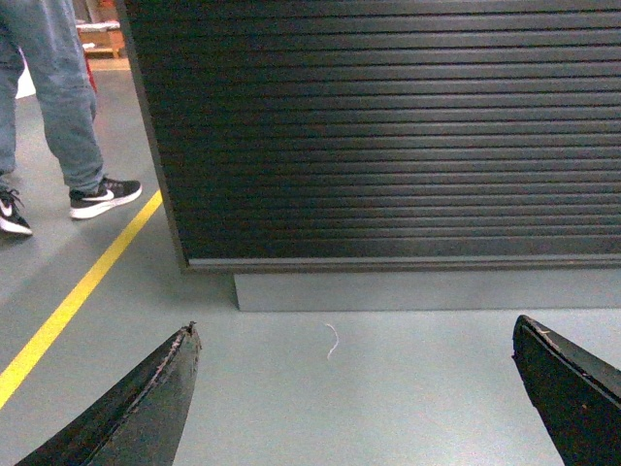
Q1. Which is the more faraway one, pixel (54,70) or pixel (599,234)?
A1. pixel (54,70)

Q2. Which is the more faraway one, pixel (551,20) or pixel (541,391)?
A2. pixel (551,20)

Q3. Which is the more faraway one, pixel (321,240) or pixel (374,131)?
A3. pixel (321,240)

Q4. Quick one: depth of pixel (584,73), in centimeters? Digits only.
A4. 61.5

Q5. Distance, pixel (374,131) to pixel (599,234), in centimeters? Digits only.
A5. 49.5

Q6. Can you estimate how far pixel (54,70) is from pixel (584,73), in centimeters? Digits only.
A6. 144.1

